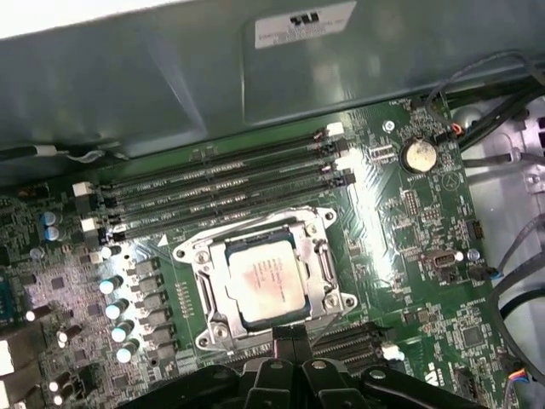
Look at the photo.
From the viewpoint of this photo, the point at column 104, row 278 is 8 inches away.
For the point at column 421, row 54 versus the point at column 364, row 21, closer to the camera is the point at column 364, row 21.
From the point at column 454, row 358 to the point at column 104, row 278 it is 9 inches.
